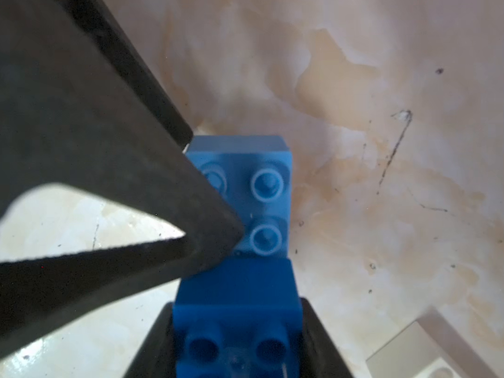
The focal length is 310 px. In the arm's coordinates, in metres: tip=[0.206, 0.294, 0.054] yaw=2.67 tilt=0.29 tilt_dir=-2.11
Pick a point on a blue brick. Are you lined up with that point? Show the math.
Blue brick: at (244, 165)
Going straight down, the gripper lands at: (241, 322)
Offset right in the image ~ 0.001 m
Offset up in the image ~ 0.045 m
Image right, in the arm's axes = (cos(yaw), sin(yaw)) = (cos(2.67), sin(2.67)) = (-0.891, 0.454)
Image up, in the arm's axes = (-sin(yaw), cos(yaw)) = (-0.454, -0.891)
Move = offset right * image right + offset up * image up = 0.001 * (-0.891, 0.454) + 0.045 * (-0.454, -0.891) = (-0.021, -0.040) m
Goal = tip + move = (0.206, 0.294) + (-0.021, -0.040) = (0.185, 0.254) m
Length of the move = sqrt((-0.021)**2 + (-0.040)**2) = 0.045 m
Lined up (within 0.02 m)? 0.045 >= 0.02, so no
